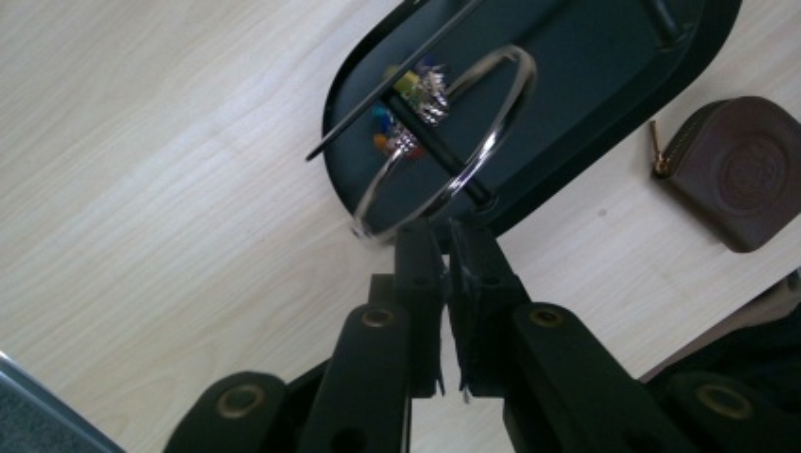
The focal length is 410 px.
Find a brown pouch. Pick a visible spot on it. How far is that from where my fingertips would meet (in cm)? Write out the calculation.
Where the fingertips would meet: at (435, 253), depth ≈ 11.4 cm
Brown pouch: at (726, 167), depth ≈ 28.7 cm
Ahead = object depth - fingertip depth = 28.7 - 11.4 = 17.3 cm
Right of the fingertips ≈ 22.0 cm
Down from the fingertips ≈ -5.0 cm
Straight-line distance = √(ahead² + right² + down²) = √(17.3² + 22.0² + (-5.0)²) = 28.4 cm
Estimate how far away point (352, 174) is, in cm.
28.3
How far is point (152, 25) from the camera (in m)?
0.247
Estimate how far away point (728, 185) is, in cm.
29.0
